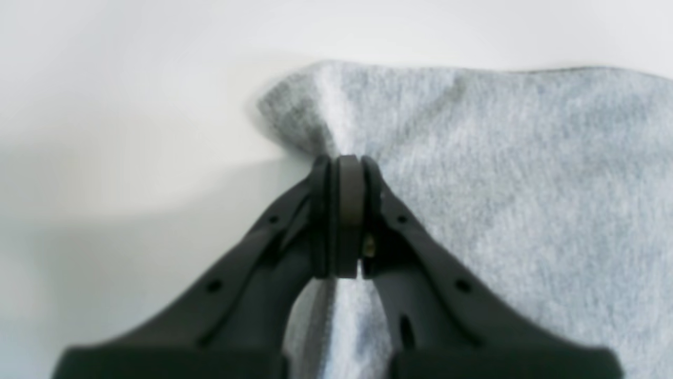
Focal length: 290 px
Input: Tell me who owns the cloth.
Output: I can't tell who owns it from the photo.
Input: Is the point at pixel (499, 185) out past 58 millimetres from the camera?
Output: yes
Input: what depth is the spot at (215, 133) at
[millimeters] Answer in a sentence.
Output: Measured from the camera, the spot at (215, 133) is 121 millimetres away.
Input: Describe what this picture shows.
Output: A black two-fingered gripper, seen from its own camera, is closed at the edge of a light grey piece of fabric lying on a plain white surface.
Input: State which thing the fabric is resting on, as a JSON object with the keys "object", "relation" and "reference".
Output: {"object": "grey fabric", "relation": "on", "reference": "white surface"}
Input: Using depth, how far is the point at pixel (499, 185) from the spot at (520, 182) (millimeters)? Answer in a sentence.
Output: The direct distance between the point at pixel (499, 185) and the spot at (520, 182) works out to 11 millimetres.
